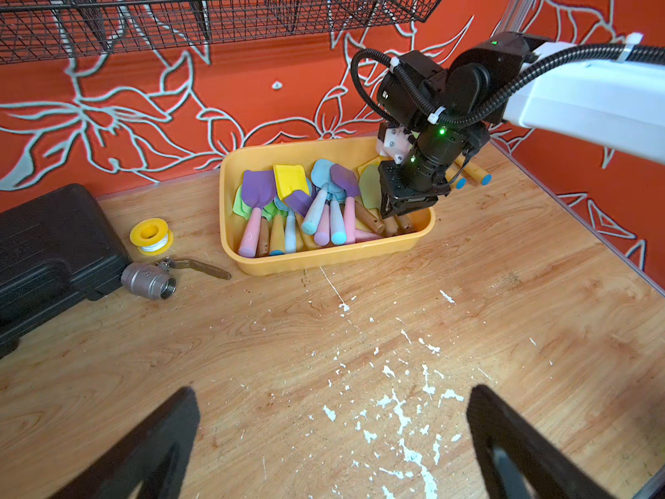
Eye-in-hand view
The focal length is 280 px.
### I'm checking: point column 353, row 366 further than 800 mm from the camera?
No

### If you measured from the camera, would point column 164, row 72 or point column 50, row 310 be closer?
Point column 50, row 310

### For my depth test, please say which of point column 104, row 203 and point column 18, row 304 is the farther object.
Point column 104, row 203

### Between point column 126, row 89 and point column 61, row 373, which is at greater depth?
Point column 126, row 89

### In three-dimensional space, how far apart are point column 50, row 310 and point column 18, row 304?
38 mm

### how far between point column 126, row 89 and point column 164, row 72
66 mm

